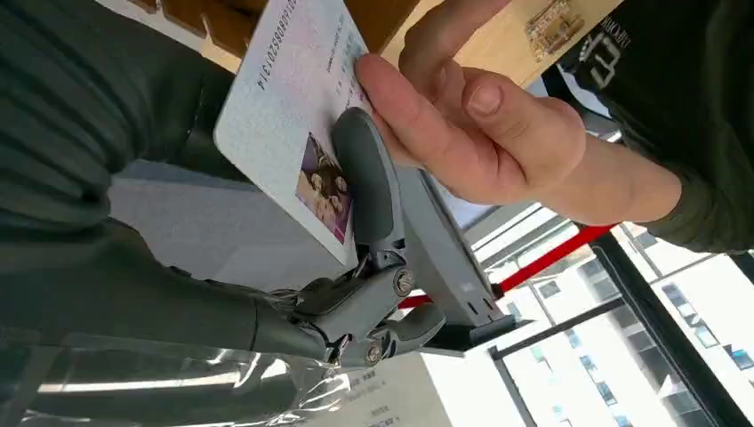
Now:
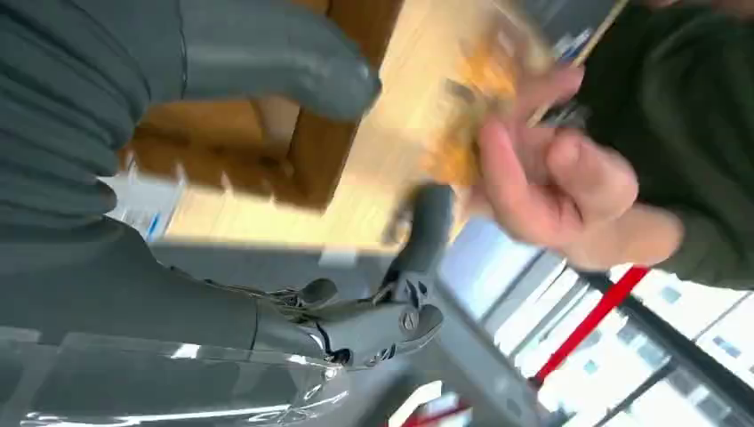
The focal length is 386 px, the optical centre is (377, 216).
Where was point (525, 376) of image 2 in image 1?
[489, 284]
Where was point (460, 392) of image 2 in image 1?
[428, 287]
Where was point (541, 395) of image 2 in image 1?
[499, 303]
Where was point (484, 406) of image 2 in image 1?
[446, 303]
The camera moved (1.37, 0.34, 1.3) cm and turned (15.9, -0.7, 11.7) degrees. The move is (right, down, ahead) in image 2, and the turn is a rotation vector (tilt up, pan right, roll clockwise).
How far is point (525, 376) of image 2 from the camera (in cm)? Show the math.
Same point in image 1: (489, 284)
Lens distortion: small
With the camera's turn undone = (489, 284) rotated by (-15.9, 0.7, -11.7) degrees = (528, 375)
Disparity in x = 528 − 525 = 3 px, too small to triangulate
Depth by eye ≈ 128.7 cm
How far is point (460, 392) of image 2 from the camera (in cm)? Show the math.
Same point in image 1: (428, 287)
Lens distortion: small
With the camera's turn undone = (428, 287) rotated by (-15.9, 0.7, -11.7) degrees = (464, 392)
Disparity in x = 464 − 460 = 4 px, too small to triangulate
Depth by eye ≈ 111.0 cm
